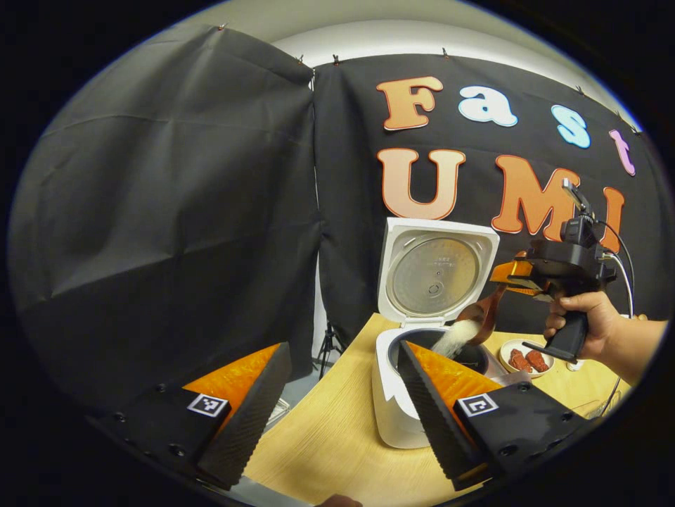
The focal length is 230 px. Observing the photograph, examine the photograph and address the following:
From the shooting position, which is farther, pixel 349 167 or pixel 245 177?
pixel 349 167

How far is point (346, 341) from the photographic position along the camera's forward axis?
1.095 m

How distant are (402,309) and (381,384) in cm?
19.4

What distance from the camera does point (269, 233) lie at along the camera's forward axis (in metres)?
0.717

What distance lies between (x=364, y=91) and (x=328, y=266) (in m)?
0.930

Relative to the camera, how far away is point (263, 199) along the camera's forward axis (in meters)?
0.671

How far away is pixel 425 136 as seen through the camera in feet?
2.230

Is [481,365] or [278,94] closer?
[481,365]

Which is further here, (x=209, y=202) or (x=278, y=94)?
(x=278, y=94)

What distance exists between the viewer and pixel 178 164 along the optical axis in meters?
0.395

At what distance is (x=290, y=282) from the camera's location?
0.840 metres

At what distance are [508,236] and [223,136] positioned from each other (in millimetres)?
946

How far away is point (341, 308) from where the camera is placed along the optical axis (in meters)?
1.045

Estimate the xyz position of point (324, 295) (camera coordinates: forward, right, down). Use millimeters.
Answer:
(1040, -62, 224)

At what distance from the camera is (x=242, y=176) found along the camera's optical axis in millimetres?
575

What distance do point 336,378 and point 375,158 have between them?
0.867 m

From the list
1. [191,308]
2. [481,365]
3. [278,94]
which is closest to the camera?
[481,365]

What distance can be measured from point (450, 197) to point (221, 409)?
0.819m

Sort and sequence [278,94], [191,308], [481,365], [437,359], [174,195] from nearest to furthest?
[437,359] → [481,365] → [174,195] → [191,308] → [278,94]

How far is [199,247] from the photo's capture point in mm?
488

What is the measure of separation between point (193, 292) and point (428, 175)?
84.7 cm

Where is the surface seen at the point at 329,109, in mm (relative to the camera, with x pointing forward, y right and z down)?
(820, -39, -736)

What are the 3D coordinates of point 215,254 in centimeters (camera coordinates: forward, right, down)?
(53.6, -32.5, 0.2)
